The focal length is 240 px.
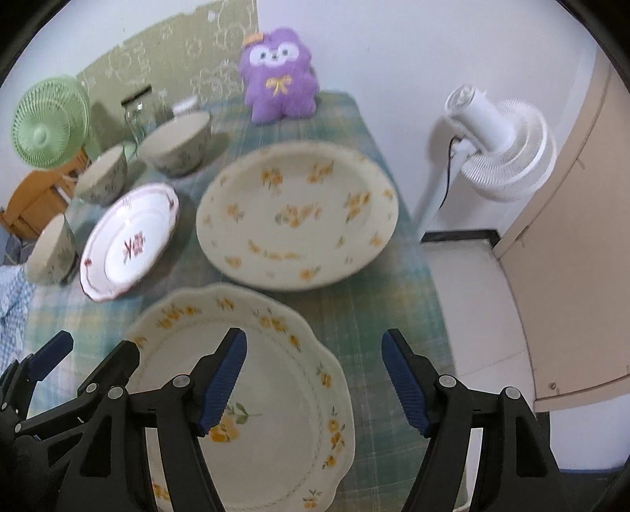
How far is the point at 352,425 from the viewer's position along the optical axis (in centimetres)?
12.8

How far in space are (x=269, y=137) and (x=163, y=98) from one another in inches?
13.90

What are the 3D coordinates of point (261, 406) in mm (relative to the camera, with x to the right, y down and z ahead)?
(-42, 109, 171)

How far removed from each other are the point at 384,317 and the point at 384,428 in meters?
0.096

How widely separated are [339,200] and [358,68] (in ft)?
1.347

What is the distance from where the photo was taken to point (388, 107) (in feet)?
1.620

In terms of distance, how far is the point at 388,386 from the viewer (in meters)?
0.175

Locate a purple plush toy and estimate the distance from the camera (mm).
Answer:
(279, 78), 319 mm

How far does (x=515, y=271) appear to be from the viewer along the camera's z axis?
0.890 m

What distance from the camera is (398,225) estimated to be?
250mm

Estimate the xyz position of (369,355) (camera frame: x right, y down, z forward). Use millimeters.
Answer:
(46, 70, 188)

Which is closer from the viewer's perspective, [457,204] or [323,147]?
[323,147]

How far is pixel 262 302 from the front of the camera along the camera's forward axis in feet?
0.568

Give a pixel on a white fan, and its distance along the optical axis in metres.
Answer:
[500, 145], 0.355 metres

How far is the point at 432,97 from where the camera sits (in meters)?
0.453

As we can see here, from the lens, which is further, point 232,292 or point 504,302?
point 504,302

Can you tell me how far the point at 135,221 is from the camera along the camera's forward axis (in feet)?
0.898

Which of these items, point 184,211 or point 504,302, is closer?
point 184,211

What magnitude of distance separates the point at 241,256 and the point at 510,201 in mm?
557
